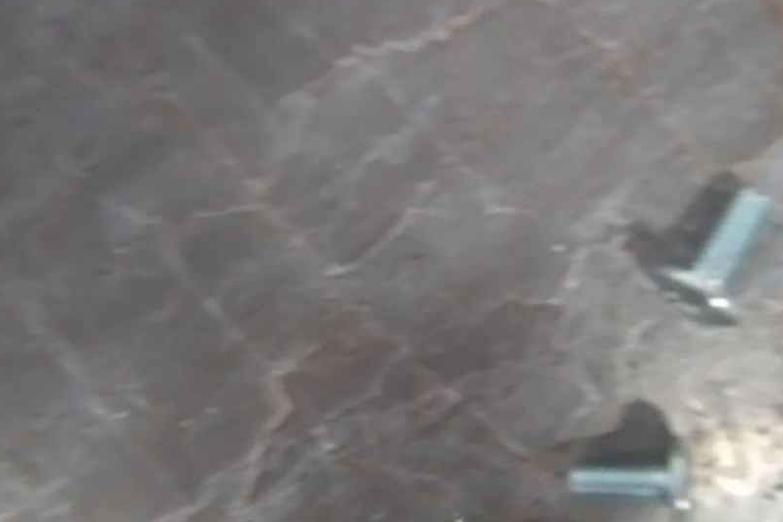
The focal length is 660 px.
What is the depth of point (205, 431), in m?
0.09
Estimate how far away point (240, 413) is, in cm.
9.1
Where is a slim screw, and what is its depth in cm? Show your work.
Location: (616, 481)
Opposite edges: (567, 480), (689, 480)
Size in the image = 689 − 567 = 122 px
Actual size ≈ 1.7 cm
Depth = focal length × actual size ÷ size in the image = 660 × 1.7 ÷ 122 = 9.2 cm
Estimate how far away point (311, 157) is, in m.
0.09
